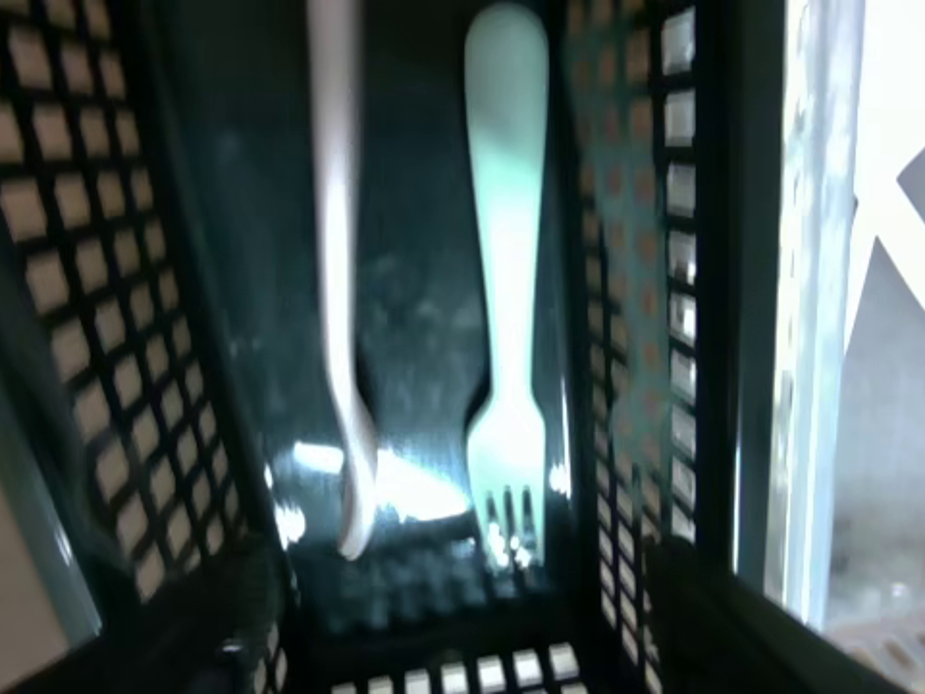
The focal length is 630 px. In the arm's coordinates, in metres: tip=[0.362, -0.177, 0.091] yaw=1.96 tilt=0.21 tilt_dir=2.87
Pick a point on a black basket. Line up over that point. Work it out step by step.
Black basket: at (83, 128)
Spot straight below the gripper: (408, 368)
Gap right in the picture ≈ -0.065 m
Gap up in the picture ≈ 0.065 m
Picture right, in the arm's axes = (cos(yaw), sin(yaw)) = (cos(1.96), sin(1.96)) = (-0.379, 0.925)
Picture up, in the arm's axes = (-sin(yaw), cos(yaw)) = (-0.925, -0.379)
Move = gap right × picture right + gap up × picture up = -0.065 × (-0.379, 0.925) + 0.065 × (-0.925, -0.379) = (-0.035, -0.085) m
Target = tip + move = (0.362, -0.177) + (-0.035, -0.085) = (0.327, -0.262) m
Length of the move = √((-0.035)² + (-0.085)²) = 0.092 m
Lined up already (within 0.02 m)? 0.092 ≥ 0.02, so no
